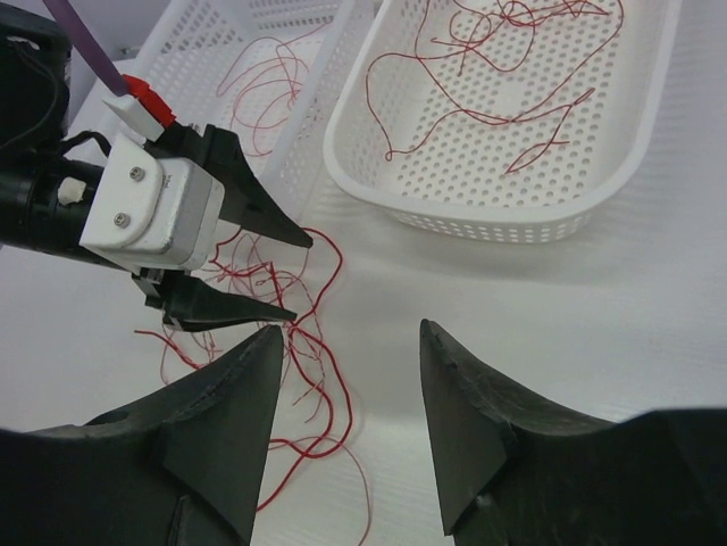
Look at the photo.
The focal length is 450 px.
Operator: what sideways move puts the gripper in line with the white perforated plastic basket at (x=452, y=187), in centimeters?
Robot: Right 8.6 cm
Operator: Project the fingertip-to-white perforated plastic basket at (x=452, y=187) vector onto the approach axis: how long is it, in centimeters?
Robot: 24.7 cm
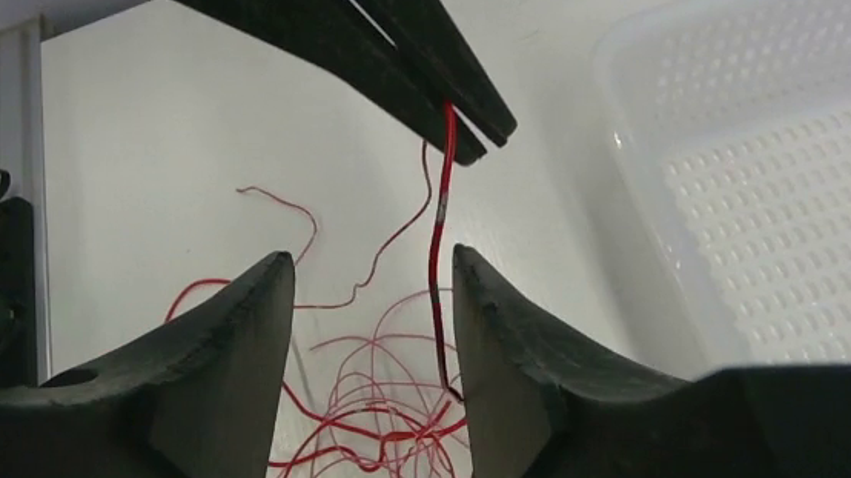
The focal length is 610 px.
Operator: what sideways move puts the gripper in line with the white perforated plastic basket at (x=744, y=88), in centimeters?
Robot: Right 21.8 cm
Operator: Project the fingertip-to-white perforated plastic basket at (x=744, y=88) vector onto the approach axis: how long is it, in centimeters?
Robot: 19.6 cm
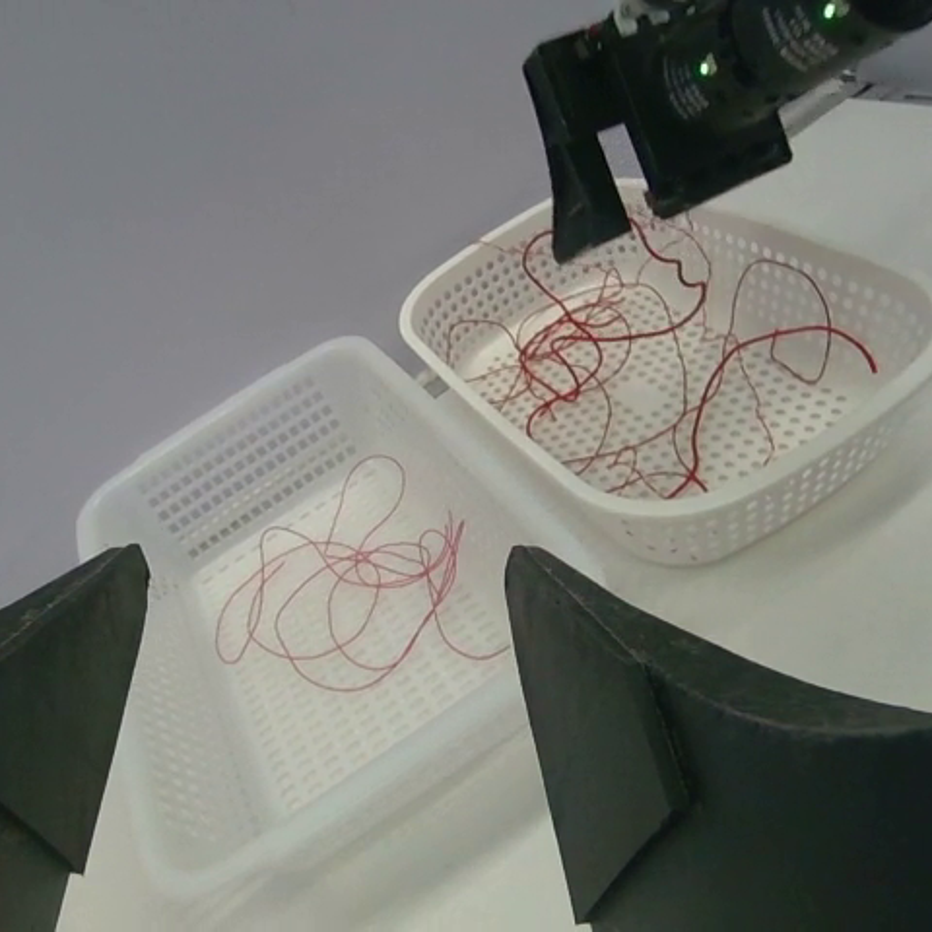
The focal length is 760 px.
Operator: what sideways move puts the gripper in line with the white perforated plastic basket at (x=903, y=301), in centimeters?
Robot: Right 32.3 cm
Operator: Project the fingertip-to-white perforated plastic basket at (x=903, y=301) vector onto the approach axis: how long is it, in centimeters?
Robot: 26.9 cm
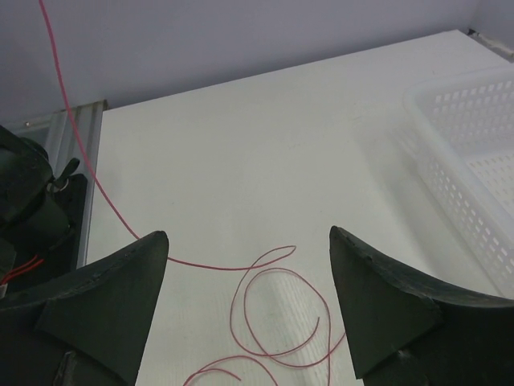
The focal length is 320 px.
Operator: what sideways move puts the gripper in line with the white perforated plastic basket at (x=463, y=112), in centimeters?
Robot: Right 24.2 cm
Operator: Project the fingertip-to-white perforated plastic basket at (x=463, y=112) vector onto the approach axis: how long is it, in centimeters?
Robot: 22.2 cm
